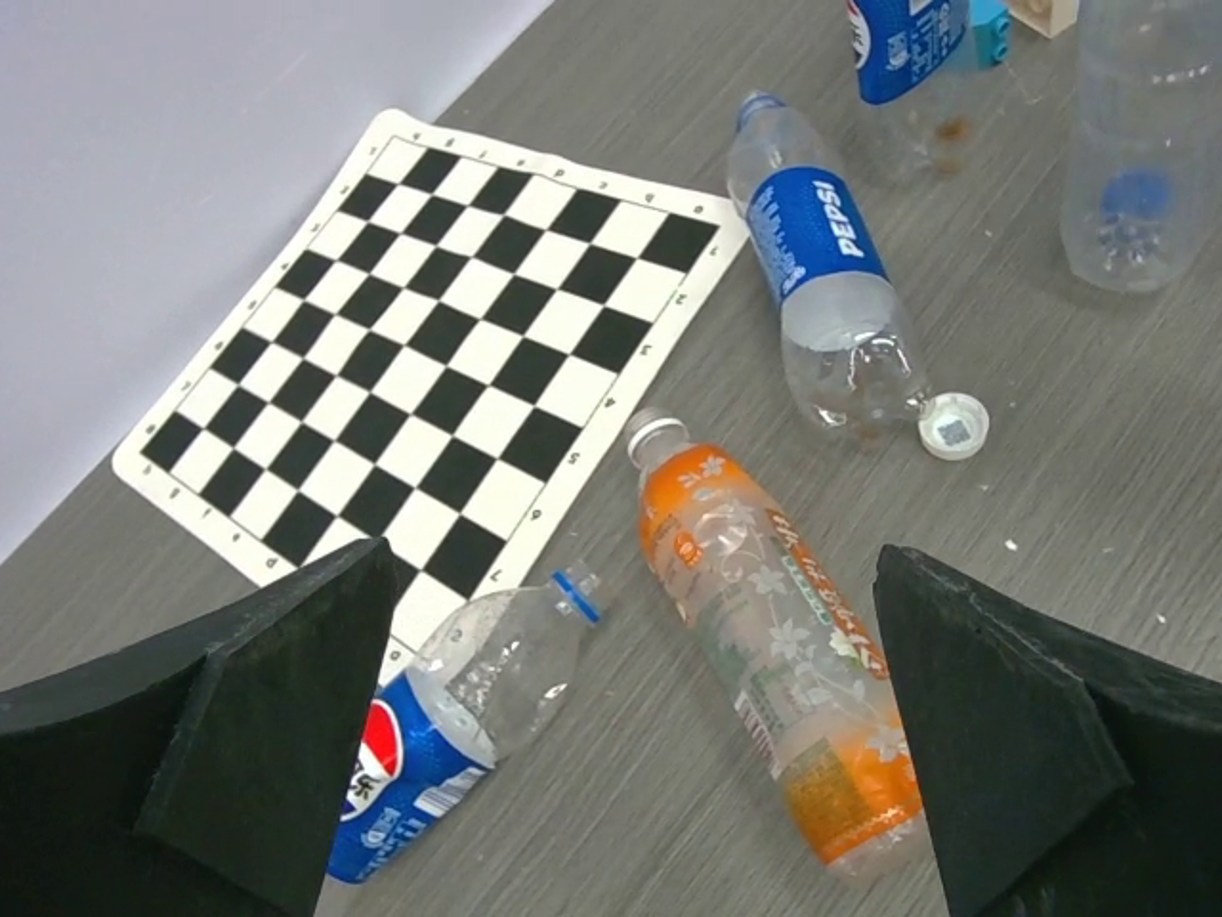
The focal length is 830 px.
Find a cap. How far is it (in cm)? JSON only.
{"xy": [953, 428], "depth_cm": 38.2}
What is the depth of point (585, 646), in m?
0.398
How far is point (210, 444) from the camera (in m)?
0.543
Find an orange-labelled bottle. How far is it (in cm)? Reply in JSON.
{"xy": [791, 648], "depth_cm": 30.5}
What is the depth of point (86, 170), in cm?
50.7
